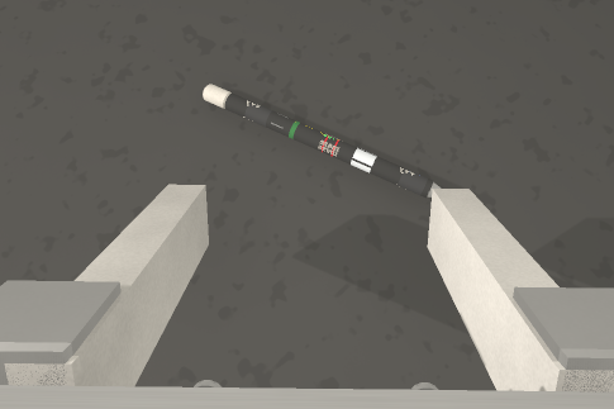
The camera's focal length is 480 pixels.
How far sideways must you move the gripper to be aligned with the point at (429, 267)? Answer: Estimate: 4.5 cm right.
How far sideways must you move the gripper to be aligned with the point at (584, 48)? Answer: Estimate: 13.0 cm right.
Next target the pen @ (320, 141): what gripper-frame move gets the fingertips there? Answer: 0.1 cm right, 1.8 cm up and 4.1 cm forward to get there.
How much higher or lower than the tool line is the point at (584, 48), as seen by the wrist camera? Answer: Go 5.5 cm up.
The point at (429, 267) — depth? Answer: The camera is 19.4 cm from the point at (429, 267).
